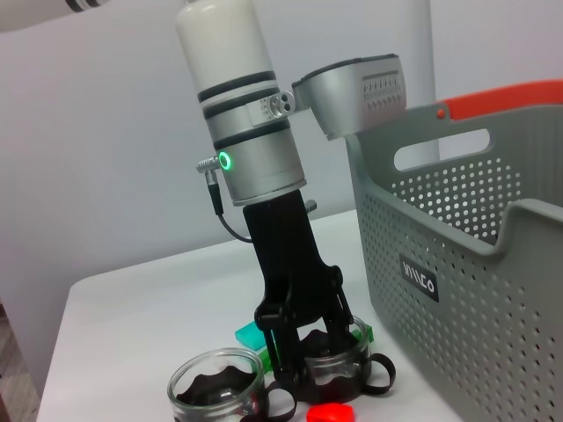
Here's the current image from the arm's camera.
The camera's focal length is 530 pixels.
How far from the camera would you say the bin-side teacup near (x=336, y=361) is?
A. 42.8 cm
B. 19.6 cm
A
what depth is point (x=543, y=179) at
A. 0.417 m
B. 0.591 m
B
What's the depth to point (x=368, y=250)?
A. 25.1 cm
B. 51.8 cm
B
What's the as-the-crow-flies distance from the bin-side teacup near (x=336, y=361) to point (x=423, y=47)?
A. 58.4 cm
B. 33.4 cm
A
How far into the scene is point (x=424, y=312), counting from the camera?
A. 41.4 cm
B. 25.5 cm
A
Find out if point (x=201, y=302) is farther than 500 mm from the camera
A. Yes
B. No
A
